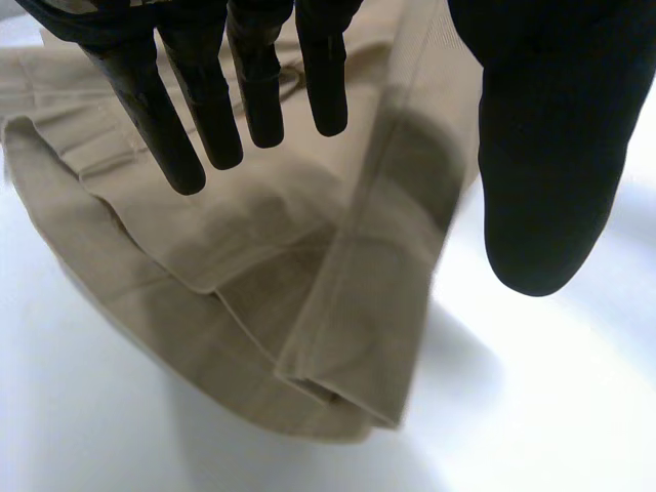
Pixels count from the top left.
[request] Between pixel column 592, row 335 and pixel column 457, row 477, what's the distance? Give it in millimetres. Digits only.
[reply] 150
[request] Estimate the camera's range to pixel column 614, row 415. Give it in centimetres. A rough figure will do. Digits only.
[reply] 27
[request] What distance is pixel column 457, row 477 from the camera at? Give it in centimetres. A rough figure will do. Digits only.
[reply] 24
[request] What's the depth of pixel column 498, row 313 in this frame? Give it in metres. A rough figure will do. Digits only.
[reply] 0.31
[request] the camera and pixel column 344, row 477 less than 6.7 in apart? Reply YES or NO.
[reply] NO.
